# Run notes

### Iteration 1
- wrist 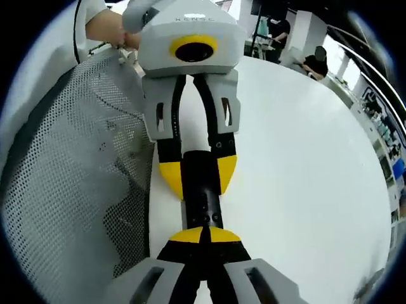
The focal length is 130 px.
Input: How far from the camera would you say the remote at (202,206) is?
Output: 14.0 cm
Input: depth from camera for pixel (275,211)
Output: 15.0 cm
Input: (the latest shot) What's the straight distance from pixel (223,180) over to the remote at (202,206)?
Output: 3.6 cm

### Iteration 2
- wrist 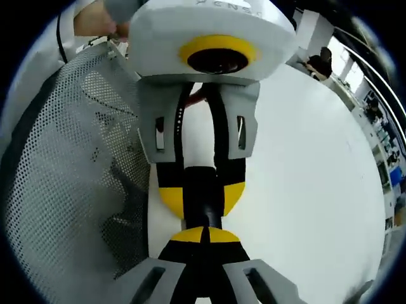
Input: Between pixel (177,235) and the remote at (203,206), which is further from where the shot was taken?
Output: The remote at (203,206)
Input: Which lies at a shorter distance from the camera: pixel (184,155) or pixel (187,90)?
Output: Pixel (187,90)
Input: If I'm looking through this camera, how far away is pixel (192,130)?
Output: 19.9 cm

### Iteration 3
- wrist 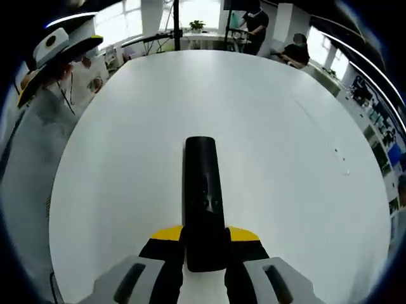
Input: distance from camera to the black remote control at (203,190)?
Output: 12.7 cm
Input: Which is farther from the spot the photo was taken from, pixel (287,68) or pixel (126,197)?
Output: Pixel (287,68)
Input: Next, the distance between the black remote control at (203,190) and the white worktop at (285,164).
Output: 13.0 cm
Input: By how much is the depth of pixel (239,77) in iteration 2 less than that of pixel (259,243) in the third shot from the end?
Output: 6.3 cm
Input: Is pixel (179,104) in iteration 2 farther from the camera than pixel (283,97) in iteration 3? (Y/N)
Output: N
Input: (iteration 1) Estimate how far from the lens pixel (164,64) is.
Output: 7.8 cm
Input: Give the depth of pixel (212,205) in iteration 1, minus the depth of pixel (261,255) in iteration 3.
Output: 8.1 cm
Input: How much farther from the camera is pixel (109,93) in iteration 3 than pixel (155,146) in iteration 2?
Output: 17.1 cm
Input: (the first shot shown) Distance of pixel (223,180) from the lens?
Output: 14.6 cm
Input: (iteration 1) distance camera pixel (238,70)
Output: 37.4 cm
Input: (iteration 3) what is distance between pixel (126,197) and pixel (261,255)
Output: 15.0 cm
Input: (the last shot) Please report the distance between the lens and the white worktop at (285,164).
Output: 17.1 cm
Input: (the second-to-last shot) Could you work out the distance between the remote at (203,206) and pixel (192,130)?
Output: 11.5 cm
